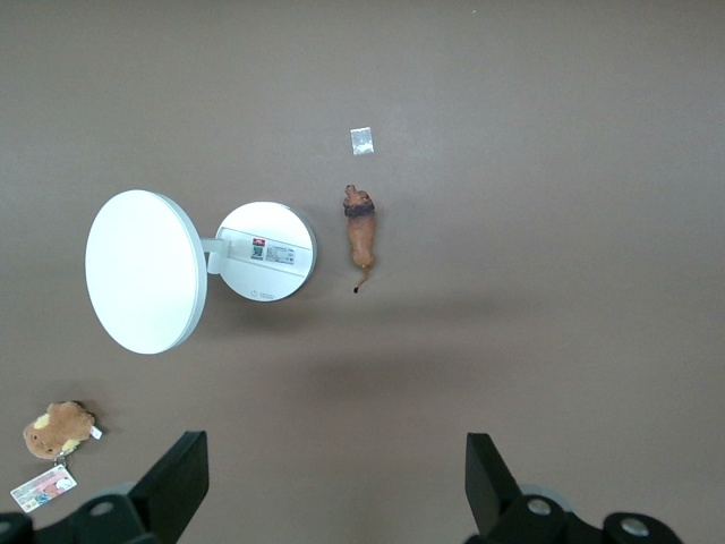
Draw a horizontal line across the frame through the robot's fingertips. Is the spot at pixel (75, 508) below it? Yes.
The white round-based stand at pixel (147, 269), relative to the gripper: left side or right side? Left.
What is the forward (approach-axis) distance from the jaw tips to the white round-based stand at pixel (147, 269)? Roughly 14.7 centimeters.
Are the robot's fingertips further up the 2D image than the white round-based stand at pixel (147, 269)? No.
